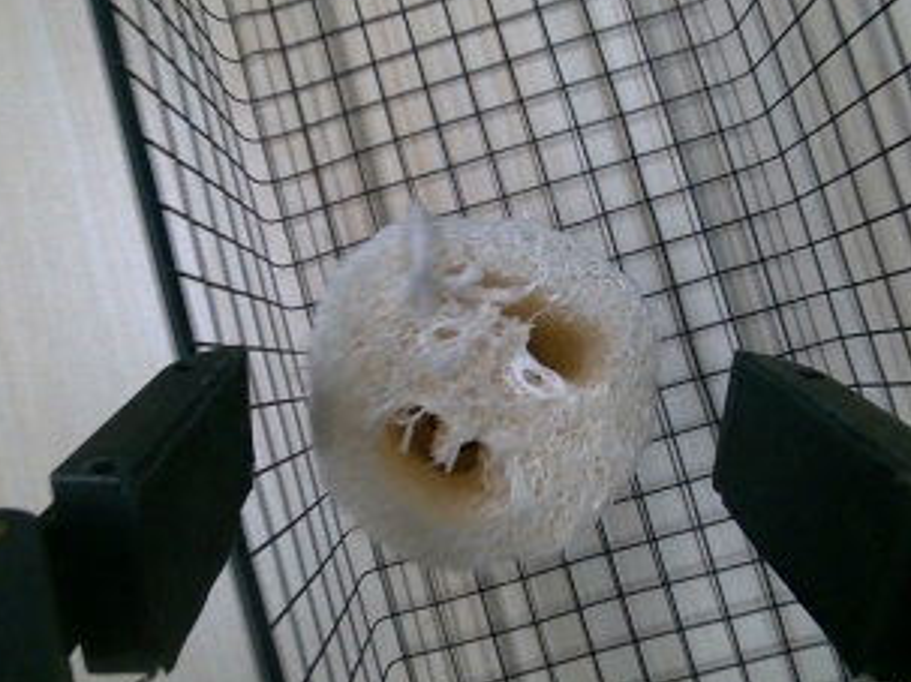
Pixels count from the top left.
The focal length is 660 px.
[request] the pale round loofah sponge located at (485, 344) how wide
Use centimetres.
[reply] 5.6 cm.
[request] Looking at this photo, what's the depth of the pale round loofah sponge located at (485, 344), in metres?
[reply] 0.106 m.
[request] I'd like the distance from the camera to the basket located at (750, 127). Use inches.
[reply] 7.3 in.
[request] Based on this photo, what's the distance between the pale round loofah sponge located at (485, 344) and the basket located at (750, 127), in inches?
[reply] 5.1 in.
